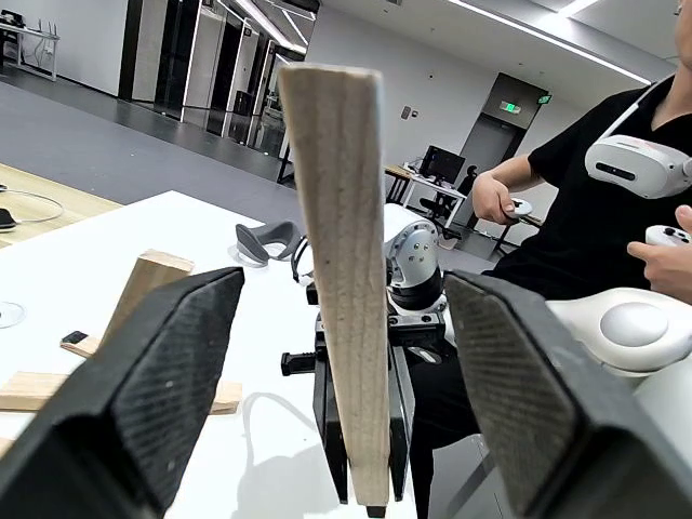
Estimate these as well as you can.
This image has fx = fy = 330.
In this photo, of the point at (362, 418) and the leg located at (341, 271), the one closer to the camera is the leg located at (341, 271).
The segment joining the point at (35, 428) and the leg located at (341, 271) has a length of 6.2 cm.
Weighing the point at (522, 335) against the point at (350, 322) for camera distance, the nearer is the point at (522, 335).
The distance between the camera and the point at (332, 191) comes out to 7.2 cm.
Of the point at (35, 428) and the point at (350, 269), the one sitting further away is the point at (350, 269).
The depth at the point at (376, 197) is 7.4 cm.
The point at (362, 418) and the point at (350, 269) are 7.5 cm apart.
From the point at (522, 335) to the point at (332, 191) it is 4.7 cm.
